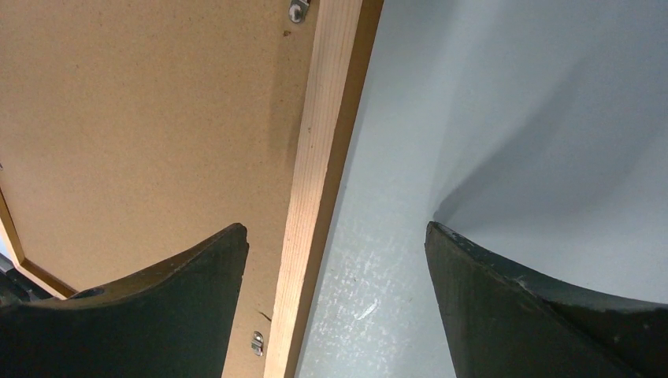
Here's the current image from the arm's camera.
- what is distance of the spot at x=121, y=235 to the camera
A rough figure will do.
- 0.25 m
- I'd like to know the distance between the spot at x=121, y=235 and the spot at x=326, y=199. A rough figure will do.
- 0.19 m
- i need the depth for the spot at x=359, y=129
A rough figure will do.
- 0.15 m
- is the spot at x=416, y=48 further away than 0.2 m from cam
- No
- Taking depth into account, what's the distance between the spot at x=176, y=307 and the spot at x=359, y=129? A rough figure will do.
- 0.10 m
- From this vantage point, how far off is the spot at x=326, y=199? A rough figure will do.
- 0.16 m
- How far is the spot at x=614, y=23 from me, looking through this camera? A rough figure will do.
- 0.10 m
